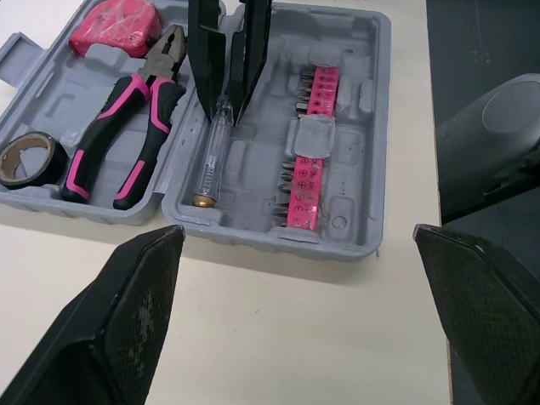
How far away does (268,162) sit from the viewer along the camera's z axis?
207mm

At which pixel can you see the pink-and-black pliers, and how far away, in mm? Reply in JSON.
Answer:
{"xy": [105, 131], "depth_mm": 214}

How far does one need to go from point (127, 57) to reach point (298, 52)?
12.8 centimetres

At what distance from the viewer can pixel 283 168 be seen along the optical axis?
7.95 inches

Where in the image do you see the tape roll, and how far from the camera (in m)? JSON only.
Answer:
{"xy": [25, 160], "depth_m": 0.210}

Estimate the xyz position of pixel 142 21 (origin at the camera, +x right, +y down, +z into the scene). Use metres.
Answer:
(-0.098, -0.139, 0.257)

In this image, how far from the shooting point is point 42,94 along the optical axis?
23.8cm

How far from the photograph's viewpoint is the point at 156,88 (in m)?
0.223

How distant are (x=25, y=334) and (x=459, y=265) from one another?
0.672 ft

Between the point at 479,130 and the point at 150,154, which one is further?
the point at 479,130

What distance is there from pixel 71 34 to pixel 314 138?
0.690ft

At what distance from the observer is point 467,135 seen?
0.353 metres

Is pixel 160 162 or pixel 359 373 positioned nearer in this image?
pixel 359 373

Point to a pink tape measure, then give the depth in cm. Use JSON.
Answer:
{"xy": [113, 28], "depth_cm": 25.5}

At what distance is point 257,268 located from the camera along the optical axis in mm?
184

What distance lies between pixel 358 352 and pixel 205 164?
0.133 m

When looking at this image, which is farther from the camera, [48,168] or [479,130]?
[479,130]

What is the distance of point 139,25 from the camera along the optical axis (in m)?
0.255

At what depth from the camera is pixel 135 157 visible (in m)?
0.213

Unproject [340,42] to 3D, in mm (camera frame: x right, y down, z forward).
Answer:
(55, -124, 258)
